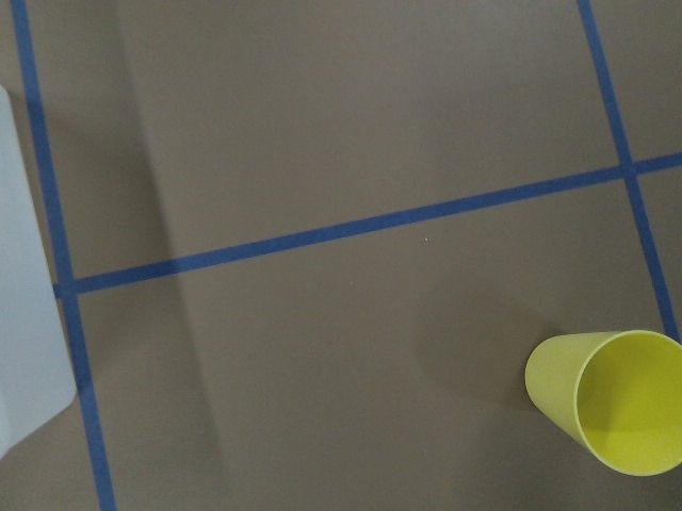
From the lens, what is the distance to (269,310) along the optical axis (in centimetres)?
32.8

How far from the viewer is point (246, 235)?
0.331 m

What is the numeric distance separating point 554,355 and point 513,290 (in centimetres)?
5.7

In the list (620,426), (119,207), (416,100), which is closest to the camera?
(620,426)

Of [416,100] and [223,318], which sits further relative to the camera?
[416,100]

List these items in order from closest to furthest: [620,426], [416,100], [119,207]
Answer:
[620,426]
[119,207]
[416,100]

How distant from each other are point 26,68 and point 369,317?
28.3 centimetres

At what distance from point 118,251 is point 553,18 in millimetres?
347

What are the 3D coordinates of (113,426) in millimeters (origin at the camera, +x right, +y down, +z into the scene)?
(-145, 107, 315)

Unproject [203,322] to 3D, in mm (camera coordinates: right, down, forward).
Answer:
(-90, 42, 324)

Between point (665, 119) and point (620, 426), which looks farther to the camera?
point (665, 119)

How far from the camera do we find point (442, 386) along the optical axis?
1.093 feet

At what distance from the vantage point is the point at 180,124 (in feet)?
1.092

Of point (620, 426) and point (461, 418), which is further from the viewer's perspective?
point (461, 418)

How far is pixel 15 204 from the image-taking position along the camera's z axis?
0.297m

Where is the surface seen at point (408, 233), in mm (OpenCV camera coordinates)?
(46, -17, 339)

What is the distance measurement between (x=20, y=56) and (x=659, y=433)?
1.507 ft

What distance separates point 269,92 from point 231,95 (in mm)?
25

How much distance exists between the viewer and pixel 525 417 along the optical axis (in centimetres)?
33.6

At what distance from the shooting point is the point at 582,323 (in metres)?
0.344

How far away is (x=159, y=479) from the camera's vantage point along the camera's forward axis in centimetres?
31.4

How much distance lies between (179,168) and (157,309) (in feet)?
0.309

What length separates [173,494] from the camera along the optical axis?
314 millimetres
